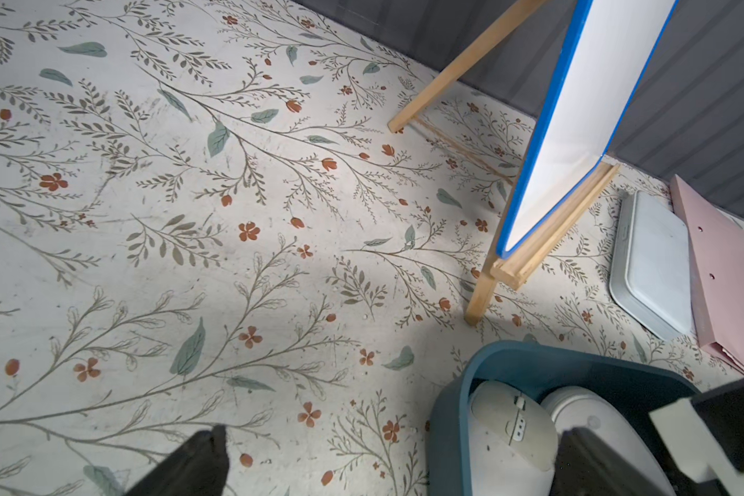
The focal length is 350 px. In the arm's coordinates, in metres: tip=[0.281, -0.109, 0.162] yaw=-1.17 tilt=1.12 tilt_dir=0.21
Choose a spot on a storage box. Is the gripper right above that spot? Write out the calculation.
Storage box: pixel (448, 449)
Where the gripper would land: (295, 482)
Error right in the picture ≈ 0.078 m
Error up in the picture ≈ 0.015 m
Picture right, in the arm's axes = (cos(yaw), sin(yaw)) = (cos(-1.17), sin(-1.17)) = (0.390, -0.921)
Picture up, in the arm's axes = (-sin(yaw), cos(yaw)) = (0.921, 0.390)
Move = error right × picture right + error up × picture up = 0.078 × (0.390, -0.921) + 0.015 × (0.921, 0.390) = (0.044, -0.066) m
New position = tip + move = (0.281, -0.109) + (0.044, -0.066) = (0.325, -0.175) m
Length of the move = √(0.044² + (-0.066)²) = 0.079 m
Lined up (within 0.02 m)? 0.079 ≥ 0.02, so no
